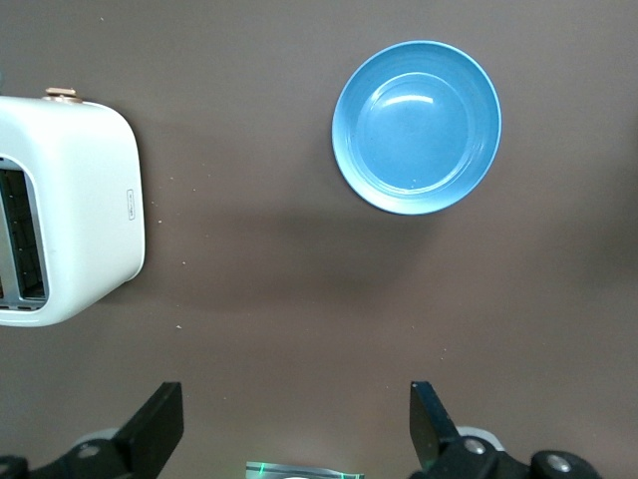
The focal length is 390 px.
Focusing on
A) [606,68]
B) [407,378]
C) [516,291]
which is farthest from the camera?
[407,378]

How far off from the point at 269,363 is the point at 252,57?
42.1 cm

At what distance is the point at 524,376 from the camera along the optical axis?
572 mm

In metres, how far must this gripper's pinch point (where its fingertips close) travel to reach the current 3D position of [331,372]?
0.438

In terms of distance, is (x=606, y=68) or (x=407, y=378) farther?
(x=407, y=378)

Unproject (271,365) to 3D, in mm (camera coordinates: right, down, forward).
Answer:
(-77, 184, 581)

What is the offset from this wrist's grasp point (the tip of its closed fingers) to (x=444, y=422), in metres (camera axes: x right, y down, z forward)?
(0.047, -0.008, -0.047)

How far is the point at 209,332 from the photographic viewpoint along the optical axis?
1.865 ft

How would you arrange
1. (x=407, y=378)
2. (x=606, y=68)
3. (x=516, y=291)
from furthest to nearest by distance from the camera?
(x=407, y=378), (x=516, y=291), (x=606, y=68)

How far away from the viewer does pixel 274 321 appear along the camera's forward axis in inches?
22.04

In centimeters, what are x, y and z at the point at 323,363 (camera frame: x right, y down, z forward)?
(0.1, 17.9, 57.7)

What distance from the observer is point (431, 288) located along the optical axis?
538 millimetres

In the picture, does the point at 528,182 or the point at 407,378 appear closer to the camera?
the point at 528,182

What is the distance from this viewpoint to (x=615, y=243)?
1.678ft

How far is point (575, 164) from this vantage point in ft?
1.588

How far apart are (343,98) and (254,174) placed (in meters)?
0.146

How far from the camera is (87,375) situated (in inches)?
23.48

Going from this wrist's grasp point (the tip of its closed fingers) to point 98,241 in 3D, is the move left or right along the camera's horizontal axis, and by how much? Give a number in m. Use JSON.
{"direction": "left", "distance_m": 0.229}

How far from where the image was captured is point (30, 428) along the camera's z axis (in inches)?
24.76

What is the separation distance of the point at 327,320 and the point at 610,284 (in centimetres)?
39.5

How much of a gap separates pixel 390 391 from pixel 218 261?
32.2 cm

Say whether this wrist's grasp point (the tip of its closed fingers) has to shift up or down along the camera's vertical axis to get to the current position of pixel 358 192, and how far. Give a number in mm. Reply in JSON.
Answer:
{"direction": "up", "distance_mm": 126}

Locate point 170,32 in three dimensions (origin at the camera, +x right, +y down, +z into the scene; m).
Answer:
(-0.181, -0.251, 0.456)

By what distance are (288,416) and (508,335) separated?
0.355 metres

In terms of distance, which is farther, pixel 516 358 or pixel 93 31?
pixel 516 358

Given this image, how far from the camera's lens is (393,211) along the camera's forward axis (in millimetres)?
483

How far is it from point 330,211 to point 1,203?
0.346 metres
